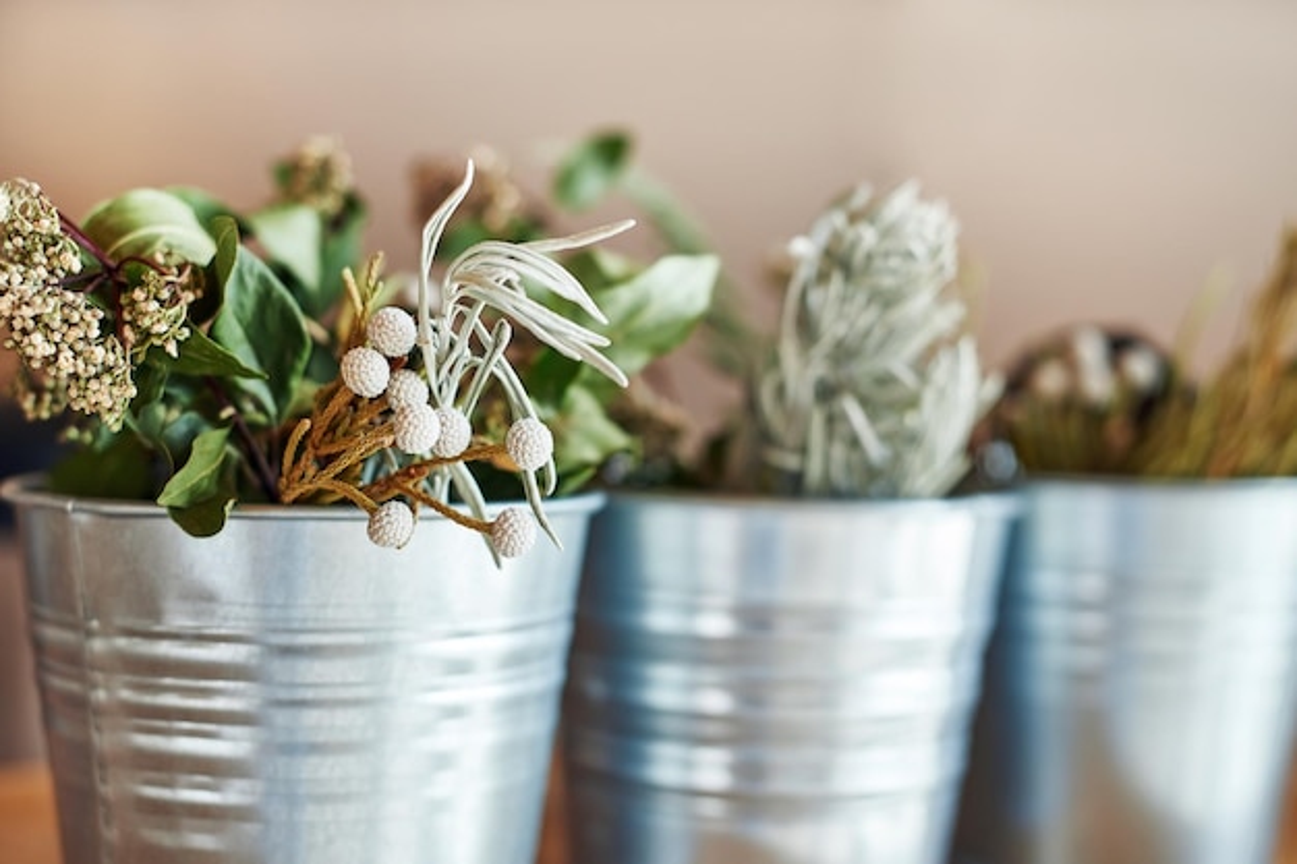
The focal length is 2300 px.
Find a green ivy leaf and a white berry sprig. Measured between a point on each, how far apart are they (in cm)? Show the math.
Green ivy leaf: at (260, 326), depth ≈ 47.3 cm
White berry sprig: at (442, 390), depth ≈ 45.2 cm
Gap in the image plane ≈ 4.2 cm
Depth gap = 47.3 - 45.2 = 2.1 cm
Distance = √(gap in the image plane² + depth gap²) = √(4.2² + 2.1²) = 4.7 cm
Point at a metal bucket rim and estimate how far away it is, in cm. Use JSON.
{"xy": [811, 506], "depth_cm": 53.7}
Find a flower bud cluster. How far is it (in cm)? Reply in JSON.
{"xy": [431, 429], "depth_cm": 42.2}
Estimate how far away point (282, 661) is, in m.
0.466
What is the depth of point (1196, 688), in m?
0.614
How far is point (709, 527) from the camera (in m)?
0.539
